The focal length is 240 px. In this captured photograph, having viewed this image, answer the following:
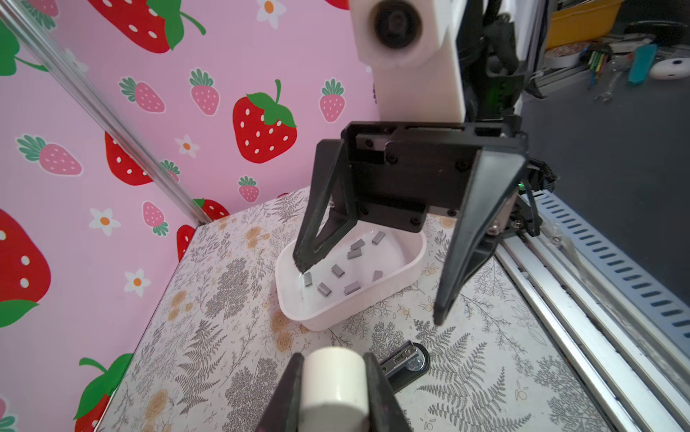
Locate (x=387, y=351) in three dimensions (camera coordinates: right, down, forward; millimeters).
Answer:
(74, 163, 337)

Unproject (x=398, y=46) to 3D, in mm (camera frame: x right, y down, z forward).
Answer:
(27, -72, 103)

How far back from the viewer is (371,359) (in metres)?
0.086

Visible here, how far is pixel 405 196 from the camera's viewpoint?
16.7 cm

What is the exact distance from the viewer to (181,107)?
0.614 metres

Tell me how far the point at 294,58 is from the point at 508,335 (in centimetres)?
63.9

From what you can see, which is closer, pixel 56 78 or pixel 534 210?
pixel 534 210

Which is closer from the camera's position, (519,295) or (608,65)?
(519,295)

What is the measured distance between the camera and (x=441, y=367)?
0.303 metres

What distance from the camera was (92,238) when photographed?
1.714 ft

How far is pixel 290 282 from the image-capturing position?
0.440 meters

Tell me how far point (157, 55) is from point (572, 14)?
104.8 centimetres

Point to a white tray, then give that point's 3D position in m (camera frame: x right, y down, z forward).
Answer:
(373, 299), at (0.058, 0.104, 0.369)

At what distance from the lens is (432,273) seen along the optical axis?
0.389 meters

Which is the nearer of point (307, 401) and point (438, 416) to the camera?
point (307, 401)

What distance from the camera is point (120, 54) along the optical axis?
53.9 cm

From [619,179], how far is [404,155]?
48.0 centimetres

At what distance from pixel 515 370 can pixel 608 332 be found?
10.9 cm
